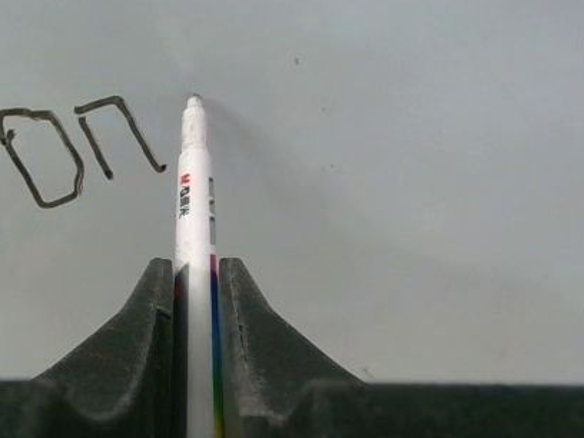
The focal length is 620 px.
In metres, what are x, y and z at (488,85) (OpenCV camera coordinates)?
(0.067, -0.047, 0.227)

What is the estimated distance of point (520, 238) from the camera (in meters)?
0.28

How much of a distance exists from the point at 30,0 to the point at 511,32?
155 millimetres

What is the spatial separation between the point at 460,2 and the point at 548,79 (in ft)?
0.16

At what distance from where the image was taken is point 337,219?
0.825ft

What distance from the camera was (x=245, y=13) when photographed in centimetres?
19.2

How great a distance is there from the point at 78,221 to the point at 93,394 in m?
0.17

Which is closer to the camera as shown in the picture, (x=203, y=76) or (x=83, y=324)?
(x=203, y=76)

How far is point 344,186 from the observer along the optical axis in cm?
24.2

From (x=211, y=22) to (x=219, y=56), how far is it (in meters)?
0.01

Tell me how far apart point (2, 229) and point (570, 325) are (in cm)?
26.6

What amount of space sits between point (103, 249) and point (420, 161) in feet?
0.41

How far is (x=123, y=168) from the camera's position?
21.7 cm

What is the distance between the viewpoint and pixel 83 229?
9.06 inches

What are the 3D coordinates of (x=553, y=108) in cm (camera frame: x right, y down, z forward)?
(9.3, -4.0, 23.8)

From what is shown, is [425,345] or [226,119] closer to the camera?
[226,119]

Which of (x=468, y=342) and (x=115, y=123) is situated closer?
(x=115, y=123)

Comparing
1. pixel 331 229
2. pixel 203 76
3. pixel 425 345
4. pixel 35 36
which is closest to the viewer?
pixel 35 36

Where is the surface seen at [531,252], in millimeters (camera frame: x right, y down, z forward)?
(101, 14, 284)

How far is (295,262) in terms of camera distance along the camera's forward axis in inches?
10.29

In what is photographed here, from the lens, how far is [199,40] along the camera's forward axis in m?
0.19

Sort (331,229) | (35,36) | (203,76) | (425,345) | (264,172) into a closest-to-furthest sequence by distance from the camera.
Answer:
(35,36), (203,76), (264,172), (331,229), (425,345)

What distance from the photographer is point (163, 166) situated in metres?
0.22
